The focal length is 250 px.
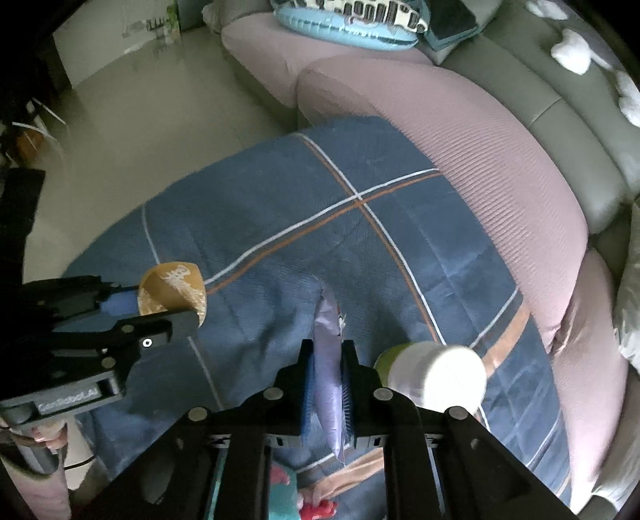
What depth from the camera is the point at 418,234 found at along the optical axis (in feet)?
0.814

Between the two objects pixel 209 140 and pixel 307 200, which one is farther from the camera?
pixel 209 140

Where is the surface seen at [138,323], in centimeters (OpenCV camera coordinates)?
(-10.0, 2.2, 10.3)

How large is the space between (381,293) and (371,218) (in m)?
0.078

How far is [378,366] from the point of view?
0.197 metres

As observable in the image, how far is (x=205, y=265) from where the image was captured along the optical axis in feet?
0.698

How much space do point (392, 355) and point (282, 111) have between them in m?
0.735

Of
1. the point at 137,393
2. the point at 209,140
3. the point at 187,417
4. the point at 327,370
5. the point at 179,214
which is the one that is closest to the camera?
the point at 187,417

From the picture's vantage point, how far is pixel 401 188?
0.867 ft

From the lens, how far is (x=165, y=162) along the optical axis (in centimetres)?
77.5

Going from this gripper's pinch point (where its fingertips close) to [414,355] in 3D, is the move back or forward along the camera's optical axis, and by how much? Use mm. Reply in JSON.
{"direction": "forward", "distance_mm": 23}

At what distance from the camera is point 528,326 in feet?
0.786

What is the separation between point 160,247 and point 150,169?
35.45 inches

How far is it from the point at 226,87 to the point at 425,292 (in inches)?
56.93

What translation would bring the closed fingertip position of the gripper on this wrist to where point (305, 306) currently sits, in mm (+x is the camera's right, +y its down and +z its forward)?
(-18, -15, 85)

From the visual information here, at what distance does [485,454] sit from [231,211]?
26.0cm

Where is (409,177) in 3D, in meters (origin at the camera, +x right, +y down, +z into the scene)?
(0.106, -0.130, 0.274)

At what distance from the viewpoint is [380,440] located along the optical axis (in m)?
0.065

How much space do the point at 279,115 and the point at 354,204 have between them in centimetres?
61.9

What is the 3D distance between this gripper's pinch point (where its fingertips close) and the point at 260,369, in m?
0.096

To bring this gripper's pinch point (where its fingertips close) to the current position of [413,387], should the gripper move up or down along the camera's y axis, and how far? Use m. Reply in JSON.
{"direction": "down", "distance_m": 0.026}

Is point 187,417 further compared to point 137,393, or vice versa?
point 137,393

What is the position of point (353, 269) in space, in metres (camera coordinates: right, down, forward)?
(0.027, -0.012, 0.226)

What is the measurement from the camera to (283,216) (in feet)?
0.762

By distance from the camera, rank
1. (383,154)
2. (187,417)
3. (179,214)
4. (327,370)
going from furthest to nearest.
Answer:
1. (383,154)
2. (179,214)
3. (327,370)
4. (187,417)

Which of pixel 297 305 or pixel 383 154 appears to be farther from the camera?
pixel 383 154

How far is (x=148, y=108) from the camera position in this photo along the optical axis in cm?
92.0
